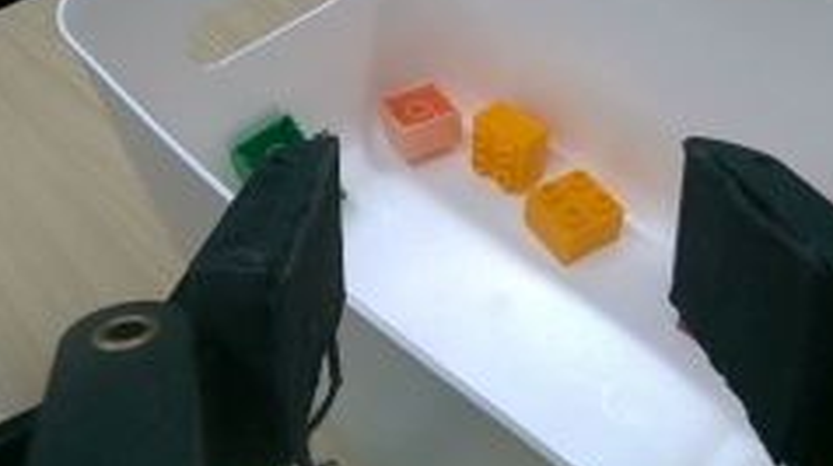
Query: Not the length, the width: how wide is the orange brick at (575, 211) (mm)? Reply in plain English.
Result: That'd be about 37 millimeters.
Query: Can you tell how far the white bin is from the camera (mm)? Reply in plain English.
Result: About 268 millimeters.
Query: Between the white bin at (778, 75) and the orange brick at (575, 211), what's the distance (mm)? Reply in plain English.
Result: It comes to 103 millimeters.
